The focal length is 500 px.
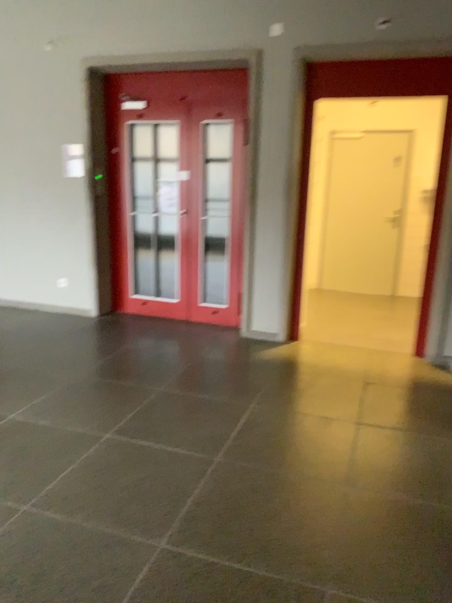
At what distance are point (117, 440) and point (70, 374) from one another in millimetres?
1070

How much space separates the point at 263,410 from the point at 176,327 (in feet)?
6.11

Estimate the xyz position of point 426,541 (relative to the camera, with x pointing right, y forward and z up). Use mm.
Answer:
(846, 2117, -1038)

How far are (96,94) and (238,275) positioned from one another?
86.3 inches

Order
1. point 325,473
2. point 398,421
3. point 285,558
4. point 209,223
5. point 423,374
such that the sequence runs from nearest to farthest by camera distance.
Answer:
point 285,558
point 325,473
point 398,421
point 423,374
point 209,223

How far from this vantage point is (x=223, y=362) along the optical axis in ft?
13.4

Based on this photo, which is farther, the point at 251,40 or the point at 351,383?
the point at 251,40

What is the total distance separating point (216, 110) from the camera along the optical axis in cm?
459

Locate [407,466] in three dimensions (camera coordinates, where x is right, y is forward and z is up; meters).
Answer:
(0.97, 2.67, -0.91)

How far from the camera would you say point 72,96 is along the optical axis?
4.82 metres

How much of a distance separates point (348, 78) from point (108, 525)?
363cm

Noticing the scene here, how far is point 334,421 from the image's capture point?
313 centimetres

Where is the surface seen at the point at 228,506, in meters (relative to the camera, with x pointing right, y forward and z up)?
(0.01, 2.30, -0.97)

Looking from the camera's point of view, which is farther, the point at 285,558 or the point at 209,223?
the point at 209,223

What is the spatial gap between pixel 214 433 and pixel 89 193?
299 centimetres

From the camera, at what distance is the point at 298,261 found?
4520mm

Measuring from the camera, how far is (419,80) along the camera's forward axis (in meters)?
3.91

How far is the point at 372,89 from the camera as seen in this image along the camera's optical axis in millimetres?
3996

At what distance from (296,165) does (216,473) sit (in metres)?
2.74

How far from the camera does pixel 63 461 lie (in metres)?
2.63

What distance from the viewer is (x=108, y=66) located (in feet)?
15.2

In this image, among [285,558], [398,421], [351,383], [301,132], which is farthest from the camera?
[301,132]

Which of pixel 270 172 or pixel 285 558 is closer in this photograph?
pixel 285 558
